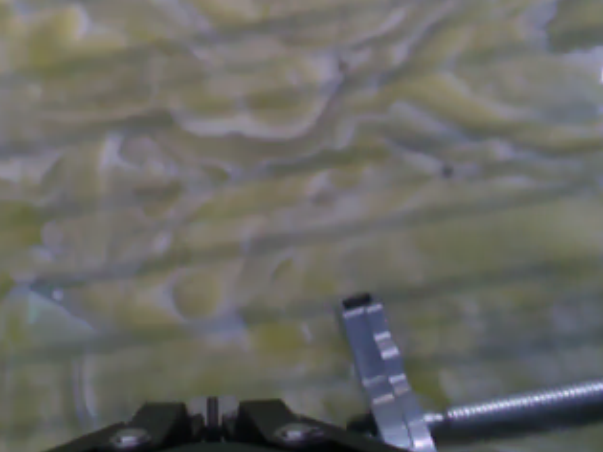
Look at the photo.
1. the depth at point (52,380)? (Unit: cm) Round it.
Depth: 49 cm.
2. Estimate the camera's range to point (196,106). (Unit: cm) Round it.
Roughly 48 cm.
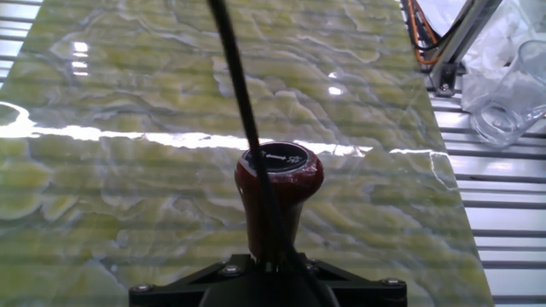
3. the depth at point (334,107)? (Unit: cm) Round it.
Depth: 56 cm.
4. Estimate the camera's range to point (55,227). (Unit: cm) Round it.
Roughly 41 cm.
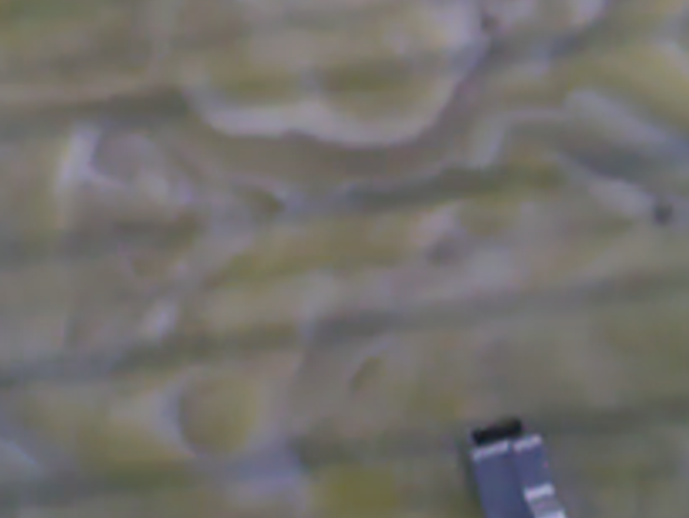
5. the depth at point (364,112)? (Unit: cm) Round it.
Depth: 49 cm.
6. Estimate the camera's range to point (411,15). (Unit: cm) Round it.
Roughly 49 cm.
